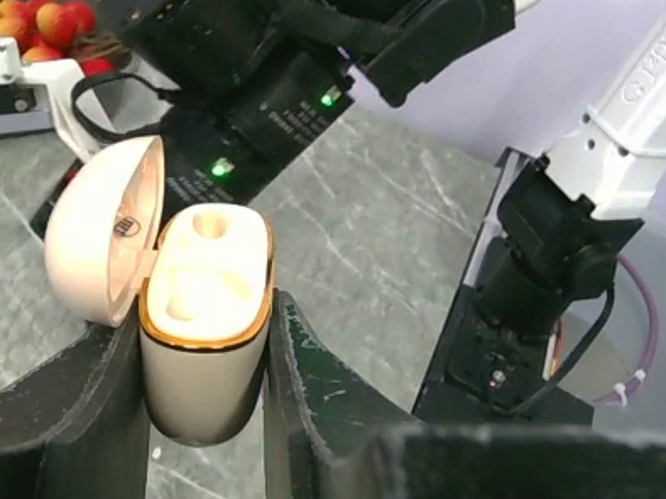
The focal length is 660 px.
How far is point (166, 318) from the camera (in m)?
0.109
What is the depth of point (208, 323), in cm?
10.9
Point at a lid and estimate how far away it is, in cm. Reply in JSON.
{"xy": [105, 217], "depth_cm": 10.7}
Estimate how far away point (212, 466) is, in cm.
41.2
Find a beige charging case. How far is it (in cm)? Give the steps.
Location: (200, 278)
Opposite edges: (90, 161), (259, 388)
Span in the image = √((259 − 90)² + (388 − 161)²) = 283 px
True span ≈ 5.0 cm
Distance from the camera = focal length × true span / span in the image = 660 × 5.0 / 283 = 11.7 cm
